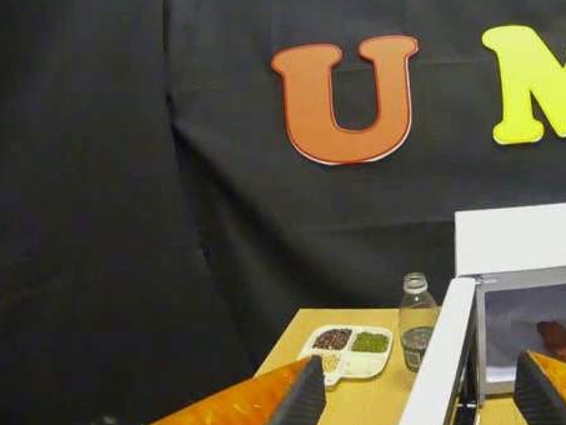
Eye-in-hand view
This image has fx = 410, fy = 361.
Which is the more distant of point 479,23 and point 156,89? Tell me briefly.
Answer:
My answer is point 156,89.
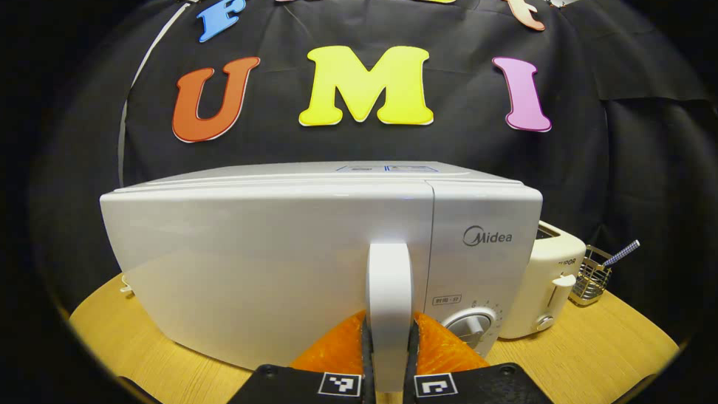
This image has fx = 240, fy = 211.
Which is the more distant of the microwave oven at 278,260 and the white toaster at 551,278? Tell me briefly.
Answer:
My answer is the white toaster.
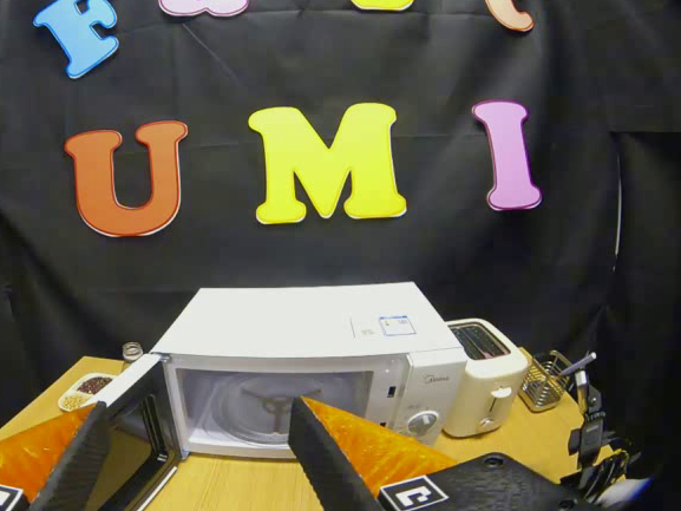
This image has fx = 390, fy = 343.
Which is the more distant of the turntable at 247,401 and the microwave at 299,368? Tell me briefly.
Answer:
My answer is the turntable.
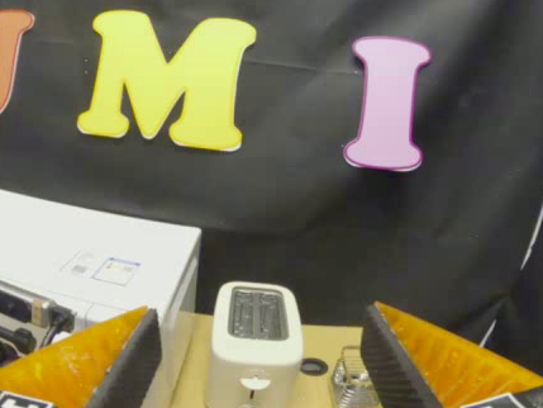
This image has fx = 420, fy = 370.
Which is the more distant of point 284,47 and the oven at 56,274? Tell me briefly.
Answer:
My answer is point 284,47.
